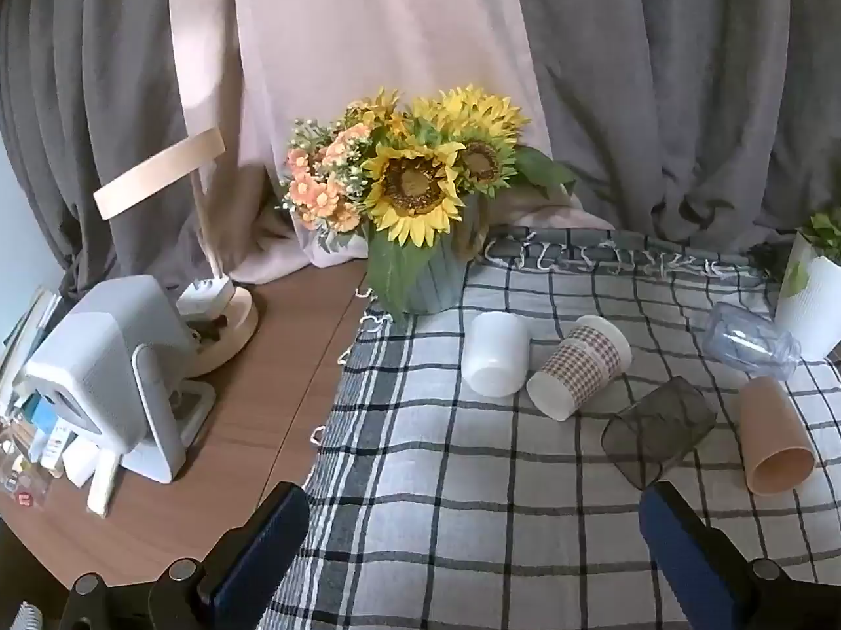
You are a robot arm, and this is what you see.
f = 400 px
An arrow drawn on the photo from the houndstooth paper cup at (x=593, y=353) to the tan cup at (x=774, y=439) points which way horizontally, left or right?
Right.

If your gaze crosses the photo side to side and lands on the tan cup at (x=774, y=439) later than the plain white cup at (x=498, y=338), which edge is it heading toward, left or right?
Right.

Suppose the houndstooth paper cup at (x=593, y=353) gets nudged to the left in the picture; would it end up more centred?
Yes.

Pulling a blind down over this picture from the top, which disappears first: the tan cup at (x=774, y=439) or the plain white cup at (x=498, y=338)?
The plain white cup.

